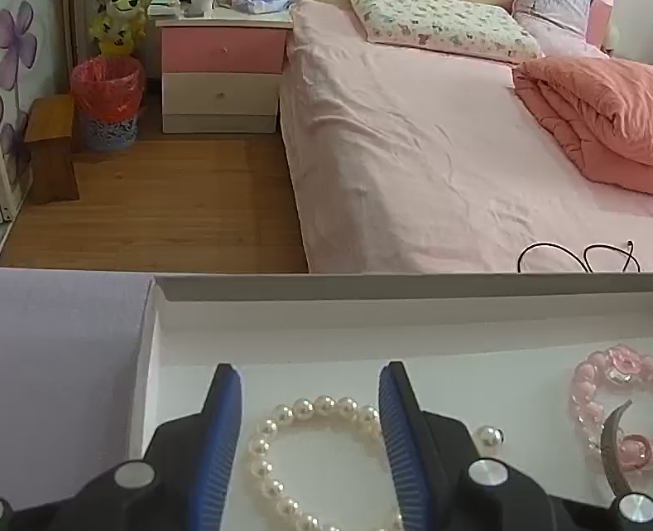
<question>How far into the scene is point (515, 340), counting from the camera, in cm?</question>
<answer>About 26.0 cm from the camera.</answer>
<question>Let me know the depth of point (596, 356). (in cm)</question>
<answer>Approximately 25.1 cm.</answer>
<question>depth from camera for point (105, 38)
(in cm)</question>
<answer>I'd estimate 162.7 cm.</answer>
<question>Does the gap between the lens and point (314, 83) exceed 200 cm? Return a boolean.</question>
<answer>False</answer>
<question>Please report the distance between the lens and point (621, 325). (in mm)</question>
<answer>Depth: 279 mm.</answer>
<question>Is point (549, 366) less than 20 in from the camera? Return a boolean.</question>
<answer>True</answer>
